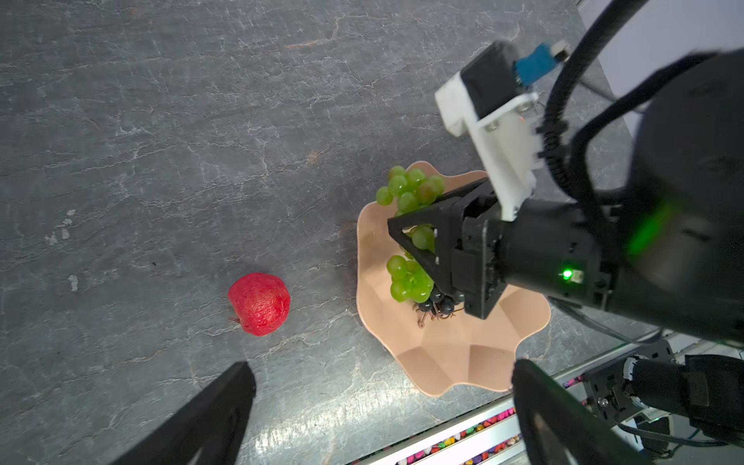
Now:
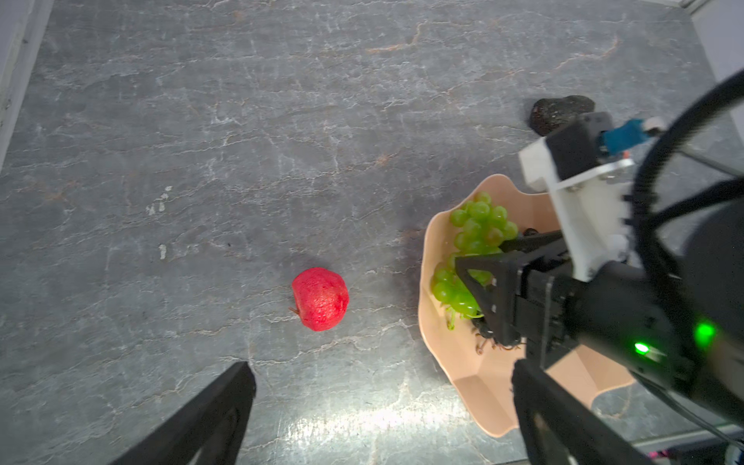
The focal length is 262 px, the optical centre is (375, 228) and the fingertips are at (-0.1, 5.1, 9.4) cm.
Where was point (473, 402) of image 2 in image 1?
[416, 372]
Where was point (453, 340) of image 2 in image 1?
[395, 320]
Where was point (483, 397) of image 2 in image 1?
[426, 365]
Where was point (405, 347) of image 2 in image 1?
[353, 334]
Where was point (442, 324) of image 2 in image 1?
[385, 306]
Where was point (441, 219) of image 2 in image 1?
[373, 205]
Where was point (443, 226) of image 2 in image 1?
[374, 212]
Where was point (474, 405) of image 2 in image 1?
[416, 374]
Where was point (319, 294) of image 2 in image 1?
[256, 299]
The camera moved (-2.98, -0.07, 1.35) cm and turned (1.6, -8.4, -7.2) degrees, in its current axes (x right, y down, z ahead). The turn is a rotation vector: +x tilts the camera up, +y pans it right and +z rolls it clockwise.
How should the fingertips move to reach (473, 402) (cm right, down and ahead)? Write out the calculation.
In image 1: (416, 372)
Lens distortion: small
With the camera's turn undone = (416, 372) rotated by (-1.6, 8.4, 7.2) degrees = (437, 393)
Parallax in x = 437 - 473 = -36 px
Pixels from centre = 437 - 375 = 62 px
Depth = (focal length · move right - pixels from centre · move ahead) / parallax = (262 · (-2.98) - 62 · 1.35) / (-36) = (-780.76 - 83.7) / (-36) = -864.46 / (-36) = 24.0 cm
Right of the camera ≈ 9.0 cm
Down from the camera ≈ 15.0 cm
Offset = (right, down, depth) - fingertips = (9.0, 15.0, 24.0) - (-0.1, 5.1, 9.4) = (9.1, 9.9, 14.6) cm
Between the fingers? no
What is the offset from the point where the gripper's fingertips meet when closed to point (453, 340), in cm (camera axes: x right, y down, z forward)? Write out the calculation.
In image 1: (395, 320)
Lens distortion: small
With the camera's turn undone = (395, 320) rotated by (-1.6, 8.4, 7.2) degrees = (422, 334)
Parallax in x = 422 - 453 = -31 px
Pixels from centre = 422 - 375 = 47 px
Depth = (focal length · move right - pixels from centre · move ahead) / parallax = (262 · (-2.98) - 47 · 1.35) / (-31) = (-780.76 - 63.45) / (-31) = -844.21 / (-31) = 27.2 cm
Right of the camera ≈ 8.1 cm
Down from the camera ≈ 10.9 cm
Offset = (right, down, depth) - fingertips = (8.1, 10.9, 27.2) - (-0.1, 5.1, 9.4) = (8.2, 5.8, 17.8) cm
Between the fingers? no
